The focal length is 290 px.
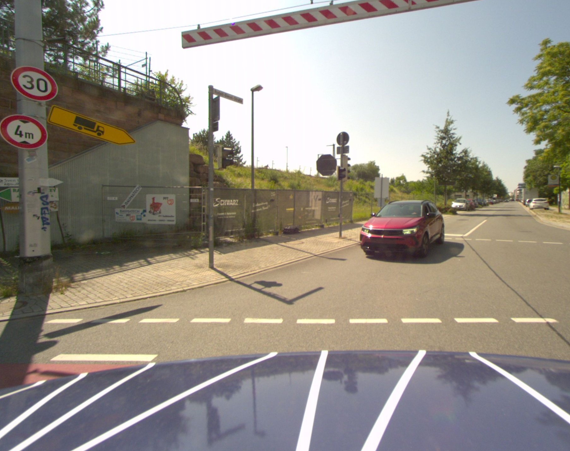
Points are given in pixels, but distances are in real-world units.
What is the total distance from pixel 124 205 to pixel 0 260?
312 centimetres

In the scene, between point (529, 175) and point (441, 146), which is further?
point (529, 175)

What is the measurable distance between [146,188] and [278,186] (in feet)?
57.0

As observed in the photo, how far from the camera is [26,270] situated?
815 cm

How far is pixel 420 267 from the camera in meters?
7.16

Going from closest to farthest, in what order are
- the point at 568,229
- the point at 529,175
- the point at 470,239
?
the point at 470,239
the point at 568,229
the point at 529,175

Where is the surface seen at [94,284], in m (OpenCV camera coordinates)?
(-3.95, 1.22, 6.90)

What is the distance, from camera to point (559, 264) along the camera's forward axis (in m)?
6.50

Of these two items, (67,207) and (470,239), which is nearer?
(67,207)

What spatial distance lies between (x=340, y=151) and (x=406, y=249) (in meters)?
5.56

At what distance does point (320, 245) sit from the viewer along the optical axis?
11.0m

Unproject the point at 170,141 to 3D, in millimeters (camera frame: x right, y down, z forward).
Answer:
(-4742, -3619, 12965)

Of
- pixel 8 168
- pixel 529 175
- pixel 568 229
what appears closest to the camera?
pixel 8 168

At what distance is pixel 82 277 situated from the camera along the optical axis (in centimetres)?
741

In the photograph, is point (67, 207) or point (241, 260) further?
point (67, 207)

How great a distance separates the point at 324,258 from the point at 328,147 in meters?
4.76

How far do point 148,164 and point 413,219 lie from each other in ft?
34.3

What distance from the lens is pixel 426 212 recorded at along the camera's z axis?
27.9 feet

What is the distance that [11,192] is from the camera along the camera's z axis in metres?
9.16

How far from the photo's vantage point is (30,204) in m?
9.47

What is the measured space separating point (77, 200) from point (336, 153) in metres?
9.30

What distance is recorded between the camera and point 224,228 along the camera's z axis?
1074 centimetres

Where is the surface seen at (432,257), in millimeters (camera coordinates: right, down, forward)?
(4556, 972, 8310)
